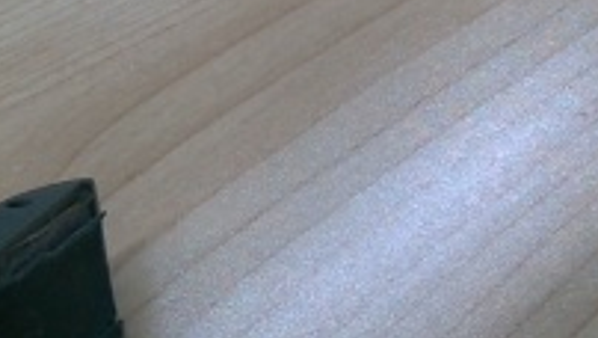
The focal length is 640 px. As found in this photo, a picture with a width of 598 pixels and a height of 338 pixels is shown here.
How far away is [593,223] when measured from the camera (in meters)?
0.101

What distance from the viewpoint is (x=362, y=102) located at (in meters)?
0.115

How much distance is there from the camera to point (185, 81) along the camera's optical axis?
4.72 inches

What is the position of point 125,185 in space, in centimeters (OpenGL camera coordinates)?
(-2.9, -0.3, -11.1)

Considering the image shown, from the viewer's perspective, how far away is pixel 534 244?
0.101m

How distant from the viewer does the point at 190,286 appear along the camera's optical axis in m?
0.102

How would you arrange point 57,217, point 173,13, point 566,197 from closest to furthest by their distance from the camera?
point 57,217, point 566,197, point 173,13

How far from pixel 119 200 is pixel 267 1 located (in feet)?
0.155

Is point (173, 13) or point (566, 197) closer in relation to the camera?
point (566, 197)

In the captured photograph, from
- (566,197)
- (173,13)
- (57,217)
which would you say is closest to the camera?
(57,217)

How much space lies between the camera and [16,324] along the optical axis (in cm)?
7.1

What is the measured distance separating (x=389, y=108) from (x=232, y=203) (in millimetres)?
32

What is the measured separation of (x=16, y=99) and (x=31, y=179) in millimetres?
17

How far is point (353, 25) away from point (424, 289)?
0.053m

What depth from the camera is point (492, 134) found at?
111 mm

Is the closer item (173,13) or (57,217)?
(57,217)

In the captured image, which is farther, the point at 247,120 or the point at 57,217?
the point at 247,120

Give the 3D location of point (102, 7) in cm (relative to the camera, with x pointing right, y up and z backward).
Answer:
(-3.7, 3.0, -12.9)

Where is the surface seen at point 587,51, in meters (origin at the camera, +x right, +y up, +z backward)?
(0.054, 0.022, -0.117)

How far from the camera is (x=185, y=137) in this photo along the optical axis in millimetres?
115

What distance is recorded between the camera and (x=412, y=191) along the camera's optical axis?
10.7 cm

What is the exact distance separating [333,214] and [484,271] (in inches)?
1.03

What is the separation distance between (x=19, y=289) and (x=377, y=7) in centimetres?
8.2
